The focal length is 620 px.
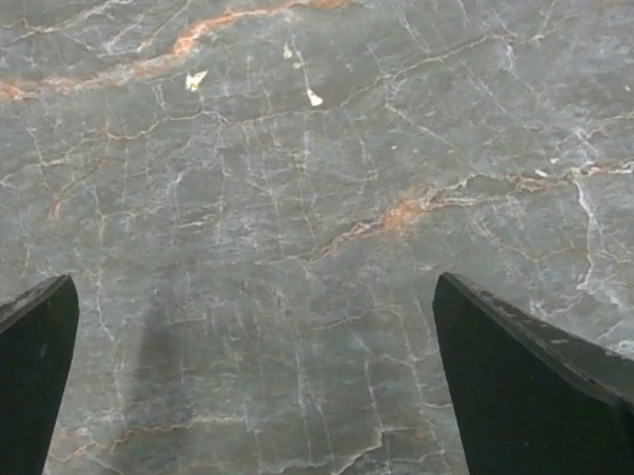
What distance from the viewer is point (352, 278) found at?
0.207m

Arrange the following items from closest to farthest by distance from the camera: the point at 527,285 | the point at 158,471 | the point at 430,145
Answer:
the point at 158,471 → the point at 527,285 → the point at 430,145

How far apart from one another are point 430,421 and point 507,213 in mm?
75

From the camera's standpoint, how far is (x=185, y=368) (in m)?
0.195

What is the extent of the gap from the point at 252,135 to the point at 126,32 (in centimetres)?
7.5

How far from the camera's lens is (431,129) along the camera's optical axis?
0.230 metres

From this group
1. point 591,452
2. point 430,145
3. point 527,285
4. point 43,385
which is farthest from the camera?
point 430,145

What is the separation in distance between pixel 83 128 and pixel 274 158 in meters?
0.075

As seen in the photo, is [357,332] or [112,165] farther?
[112,165]

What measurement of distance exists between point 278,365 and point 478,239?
7.9cm

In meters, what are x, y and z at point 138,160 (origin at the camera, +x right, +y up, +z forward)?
(-0.067, 0.028, 0.224)

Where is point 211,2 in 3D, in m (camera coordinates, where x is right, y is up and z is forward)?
(-0.045, 0.099, 0.254)

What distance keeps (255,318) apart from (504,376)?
0.103 meters

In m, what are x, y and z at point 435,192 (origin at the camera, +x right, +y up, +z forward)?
(0.041, 0.016, 0.219)

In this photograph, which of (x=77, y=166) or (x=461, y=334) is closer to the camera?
(x=461, y=334)

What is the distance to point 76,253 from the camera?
209 millimetres

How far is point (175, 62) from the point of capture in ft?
0.793

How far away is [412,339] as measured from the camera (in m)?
0.199

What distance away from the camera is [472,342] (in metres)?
0.130

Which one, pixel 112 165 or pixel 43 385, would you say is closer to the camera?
pixel 43 385

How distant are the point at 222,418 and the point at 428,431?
62mm

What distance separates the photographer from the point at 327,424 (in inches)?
7.45

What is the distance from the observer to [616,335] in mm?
200
